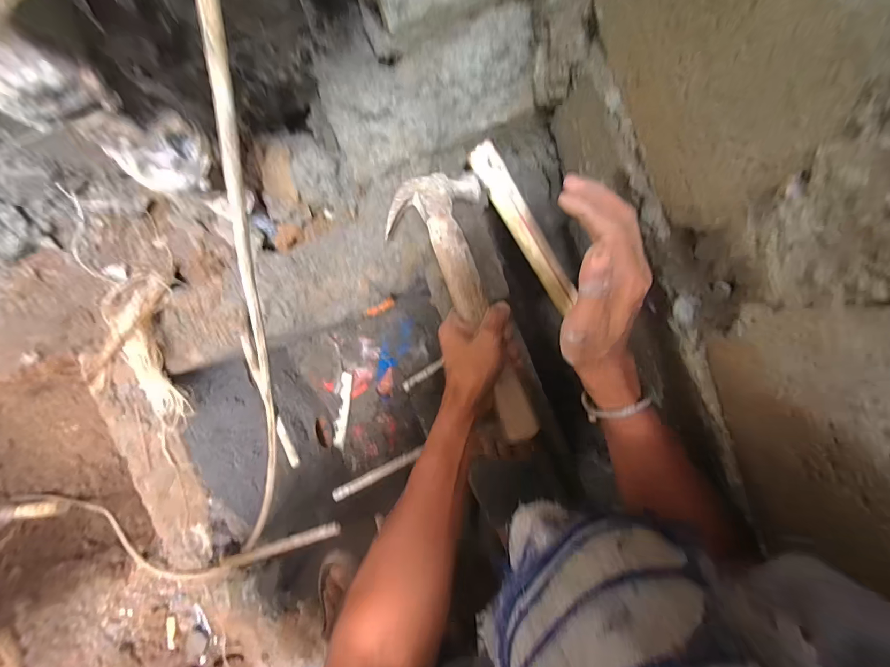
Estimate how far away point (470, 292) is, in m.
0.394
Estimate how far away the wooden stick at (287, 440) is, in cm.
45.8
